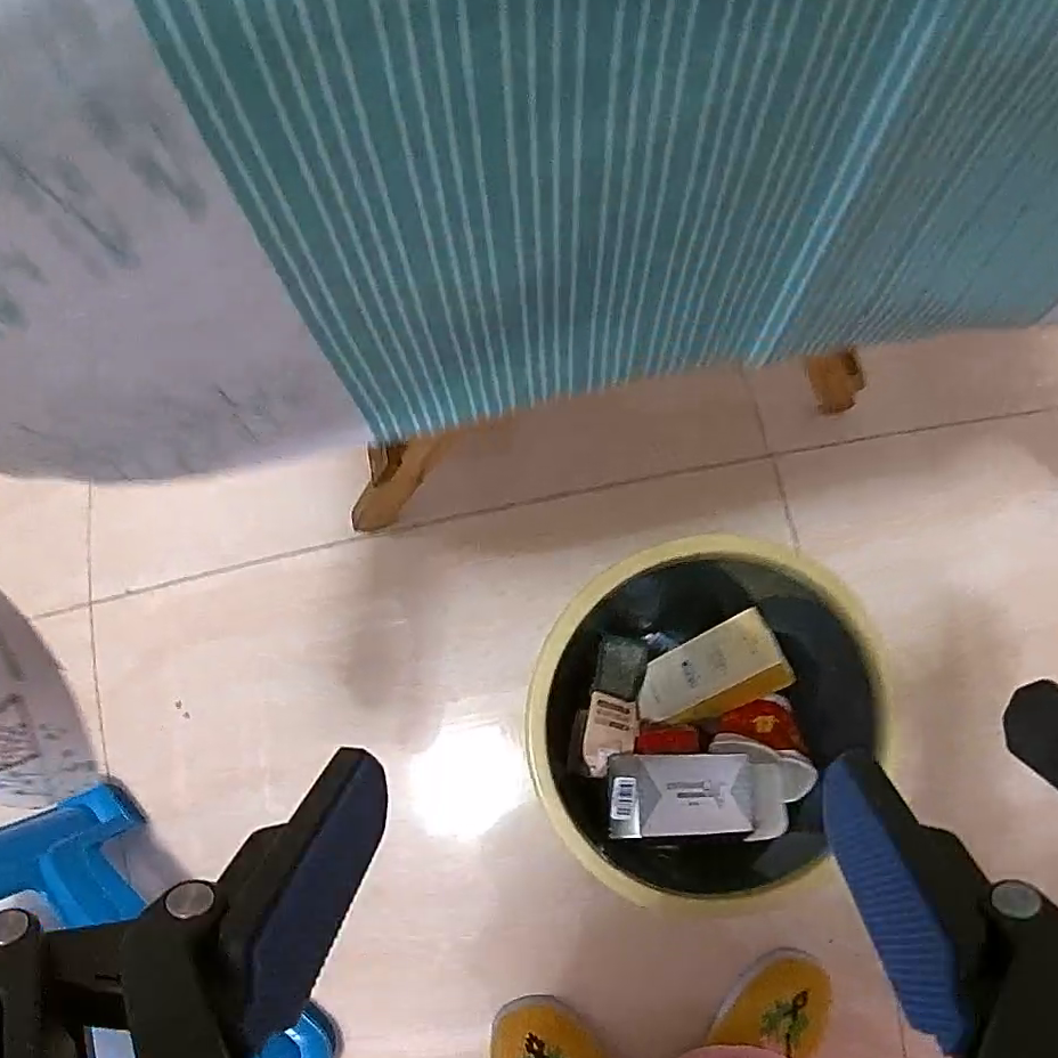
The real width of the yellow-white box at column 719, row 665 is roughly seven centimetres.
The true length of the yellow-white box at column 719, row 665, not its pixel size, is twelve centimetres.
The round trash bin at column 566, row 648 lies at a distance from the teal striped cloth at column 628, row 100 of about thirty-eight centimetres.
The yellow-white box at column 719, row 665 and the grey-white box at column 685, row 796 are eleven centimetres apart.
